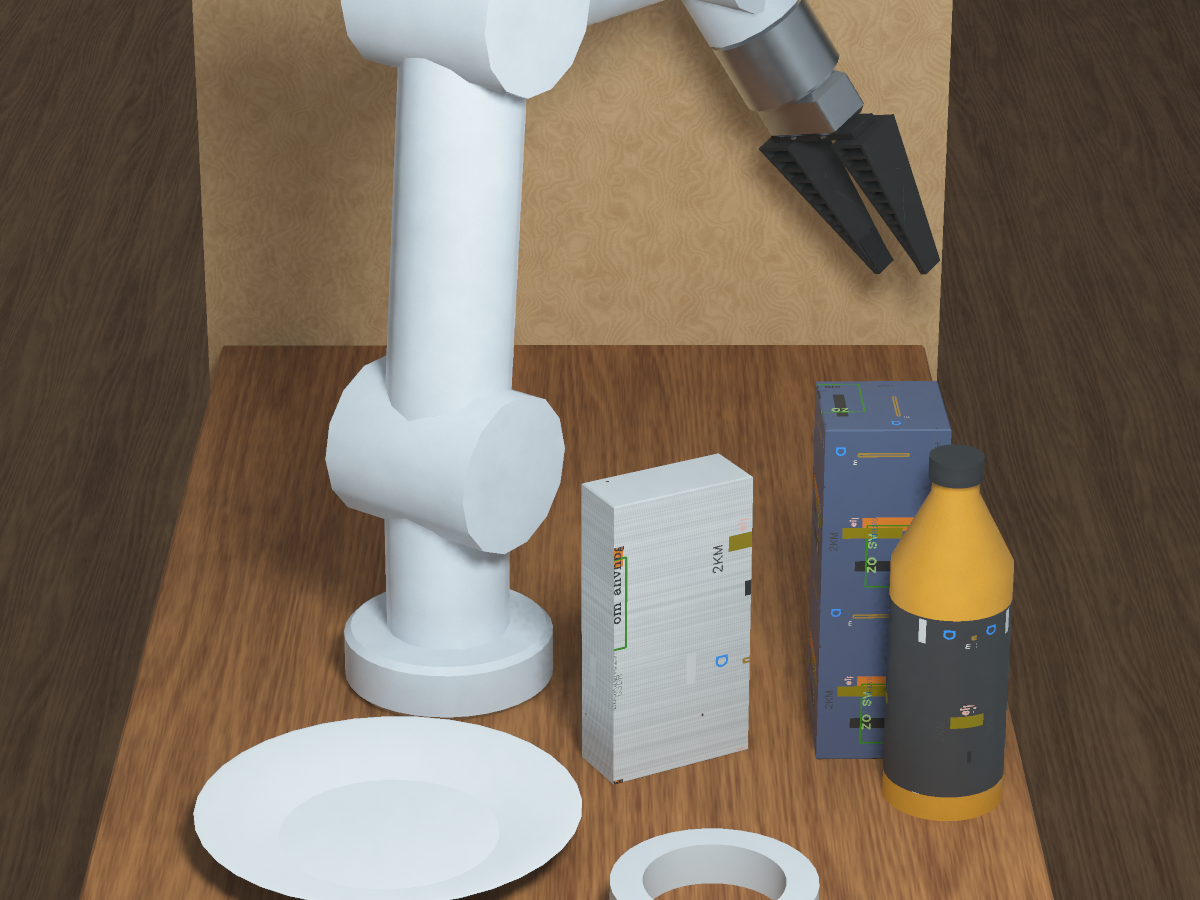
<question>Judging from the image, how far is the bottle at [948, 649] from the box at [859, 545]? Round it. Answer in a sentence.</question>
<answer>The distance from the bottle at [948, 649] to the box at [859, 545] is 0.1m.</answer>
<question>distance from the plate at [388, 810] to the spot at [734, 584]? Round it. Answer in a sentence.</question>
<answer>The segment joining the plate at [388, 810] and the spot at [734, 584] has a length of 0.2m.</answer>
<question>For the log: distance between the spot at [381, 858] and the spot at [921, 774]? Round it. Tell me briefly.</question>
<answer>Straight-line distance, the spot at [381, 858] to the spot at [921, 774]: 0.3m.</answer>
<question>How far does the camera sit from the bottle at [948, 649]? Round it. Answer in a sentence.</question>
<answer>Looking through the camera, the bottle at [948, 649] is about 1.9m away.</answer>
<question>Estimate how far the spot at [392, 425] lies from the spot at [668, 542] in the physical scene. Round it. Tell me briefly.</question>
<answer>Straight-line distance, the spot at [668, 542] to the spot at [392, 425]: 0.2m.</answer>
